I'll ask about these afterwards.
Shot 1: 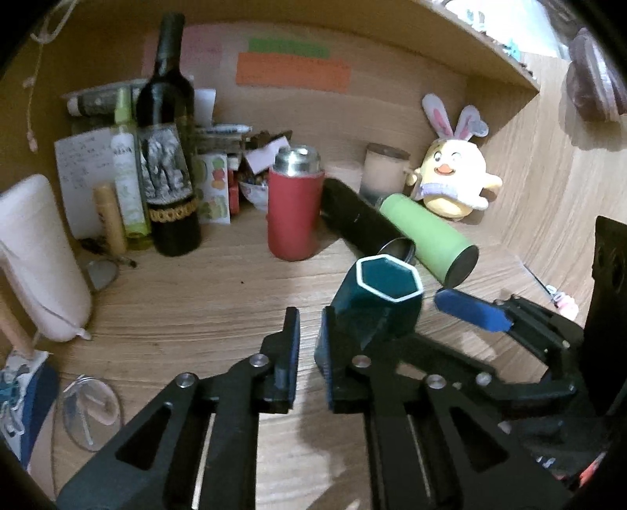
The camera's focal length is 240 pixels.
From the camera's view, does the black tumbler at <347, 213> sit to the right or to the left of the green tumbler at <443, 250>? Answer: left
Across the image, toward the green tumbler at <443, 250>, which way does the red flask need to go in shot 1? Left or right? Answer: right
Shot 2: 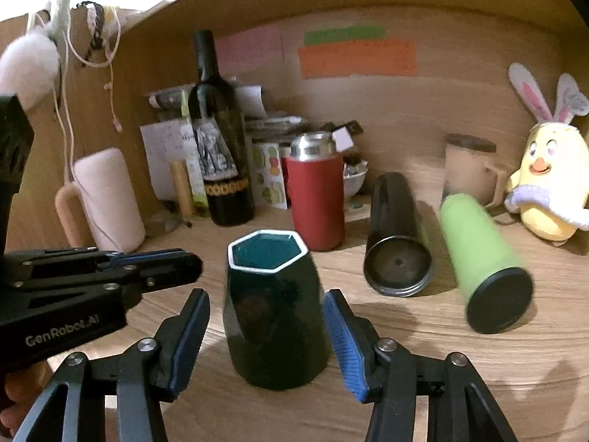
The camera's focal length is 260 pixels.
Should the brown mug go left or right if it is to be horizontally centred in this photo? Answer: left
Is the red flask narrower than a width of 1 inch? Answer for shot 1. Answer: No
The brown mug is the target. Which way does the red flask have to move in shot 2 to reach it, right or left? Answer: right
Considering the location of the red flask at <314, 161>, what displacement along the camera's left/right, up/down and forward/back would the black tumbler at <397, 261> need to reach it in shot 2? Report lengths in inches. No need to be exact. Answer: left: 2, then up: 4, then forward: 2
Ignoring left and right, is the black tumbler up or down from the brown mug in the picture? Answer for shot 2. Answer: down
